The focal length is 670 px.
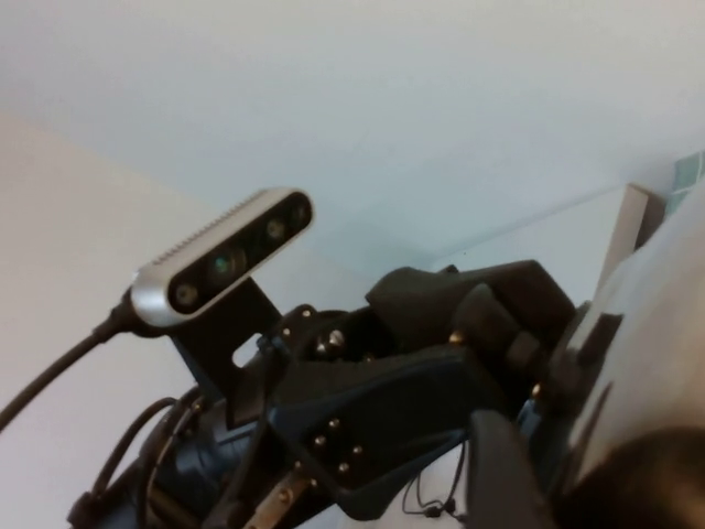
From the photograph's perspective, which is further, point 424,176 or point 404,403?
point 424,176

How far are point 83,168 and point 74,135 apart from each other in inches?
4.18

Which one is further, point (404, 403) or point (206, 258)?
point (206, 258)

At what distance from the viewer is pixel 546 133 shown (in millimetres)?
775

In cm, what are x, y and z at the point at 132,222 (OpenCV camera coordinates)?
(-34.7, -9.1, 107.1)

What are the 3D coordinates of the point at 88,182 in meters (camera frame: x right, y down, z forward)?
(-0.410, -0.152, 1.056)

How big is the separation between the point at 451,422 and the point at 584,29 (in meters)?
0.544

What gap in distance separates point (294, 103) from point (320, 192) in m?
0.227

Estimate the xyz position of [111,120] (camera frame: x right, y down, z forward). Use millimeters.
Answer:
(-370, -246, 1046)

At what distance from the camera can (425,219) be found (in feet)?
3.419

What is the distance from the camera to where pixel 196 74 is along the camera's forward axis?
2.789 feet

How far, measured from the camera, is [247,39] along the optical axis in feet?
2.491

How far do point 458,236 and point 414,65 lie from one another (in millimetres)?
381

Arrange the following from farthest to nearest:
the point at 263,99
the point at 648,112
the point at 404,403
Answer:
the point at 263,99 → the point at 648,112 → the point at 404,403

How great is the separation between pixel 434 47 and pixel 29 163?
2.192ft

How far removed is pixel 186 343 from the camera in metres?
0.244

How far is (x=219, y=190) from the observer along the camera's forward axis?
1.119 m

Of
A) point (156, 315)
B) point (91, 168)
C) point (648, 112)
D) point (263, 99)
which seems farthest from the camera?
point (91, 168)

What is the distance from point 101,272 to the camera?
1.024 metres

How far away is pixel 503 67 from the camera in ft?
2.282

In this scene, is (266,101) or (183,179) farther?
(183,179)

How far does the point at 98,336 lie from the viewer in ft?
0.763

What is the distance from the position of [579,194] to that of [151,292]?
29.35 inches
